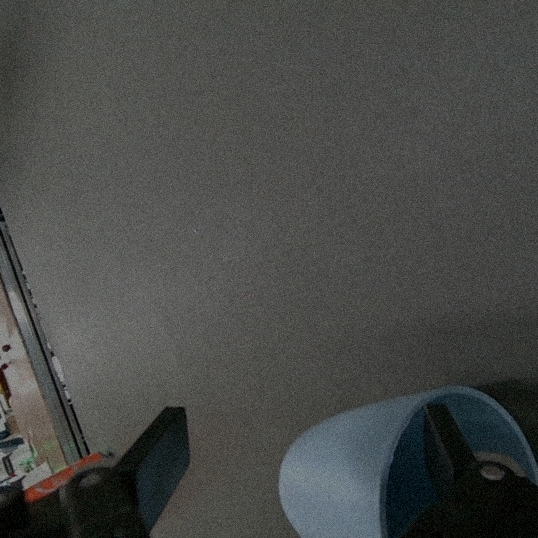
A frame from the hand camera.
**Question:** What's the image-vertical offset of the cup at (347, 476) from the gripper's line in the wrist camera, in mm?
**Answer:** down by 9

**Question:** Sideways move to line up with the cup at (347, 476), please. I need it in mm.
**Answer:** right by 15

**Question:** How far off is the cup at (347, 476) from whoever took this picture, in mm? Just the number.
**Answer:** 153

